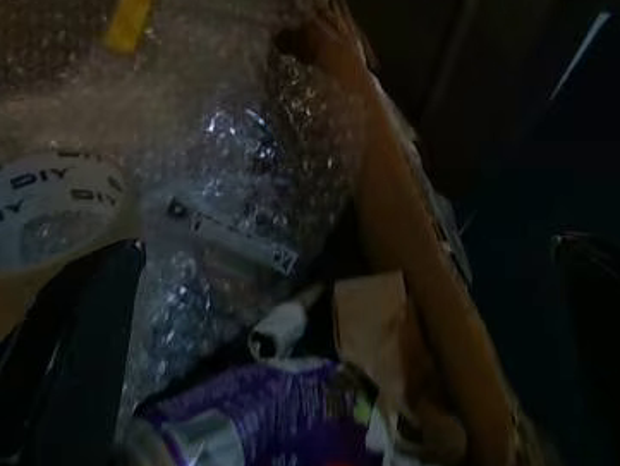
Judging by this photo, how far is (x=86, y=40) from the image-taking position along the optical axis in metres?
0.31

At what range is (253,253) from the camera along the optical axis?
0.922ft

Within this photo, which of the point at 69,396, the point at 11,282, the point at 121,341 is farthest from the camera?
the point at 11,282

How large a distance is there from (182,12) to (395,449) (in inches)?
8.05

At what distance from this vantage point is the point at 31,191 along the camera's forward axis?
0.27 m

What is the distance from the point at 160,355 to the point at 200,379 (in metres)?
0.02

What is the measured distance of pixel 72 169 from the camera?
0.27 metres

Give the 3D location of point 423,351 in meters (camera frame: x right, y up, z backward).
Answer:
(0.044, -0.045, -0.273)

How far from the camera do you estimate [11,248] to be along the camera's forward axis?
0.849 ft

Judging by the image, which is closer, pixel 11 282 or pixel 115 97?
pixel 11 282

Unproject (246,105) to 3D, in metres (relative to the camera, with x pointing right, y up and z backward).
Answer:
(-0.028, 0.056, -0.302)

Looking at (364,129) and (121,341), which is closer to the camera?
(121,341)

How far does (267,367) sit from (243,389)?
14 mm

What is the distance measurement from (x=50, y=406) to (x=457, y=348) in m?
0.20

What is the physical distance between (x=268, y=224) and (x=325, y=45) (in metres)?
0.09

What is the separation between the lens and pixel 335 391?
26.3 cm

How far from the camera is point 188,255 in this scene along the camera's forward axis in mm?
267

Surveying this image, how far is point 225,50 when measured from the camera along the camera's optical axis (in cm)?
30.4

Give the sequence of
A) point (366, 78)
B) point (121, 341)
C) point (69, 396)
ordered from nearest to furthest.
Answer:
point (69, 396) → point (121, 341) → point (366, 78)

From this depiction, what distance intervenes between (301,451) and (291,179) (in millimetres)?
110

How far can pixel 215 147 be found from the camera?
0.950ft

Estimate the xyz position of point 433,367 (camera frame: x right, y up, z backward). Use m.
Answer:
(0.048, -0.051, -0.272)

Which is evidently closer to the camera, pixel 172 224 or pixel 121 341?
pixel 121 341
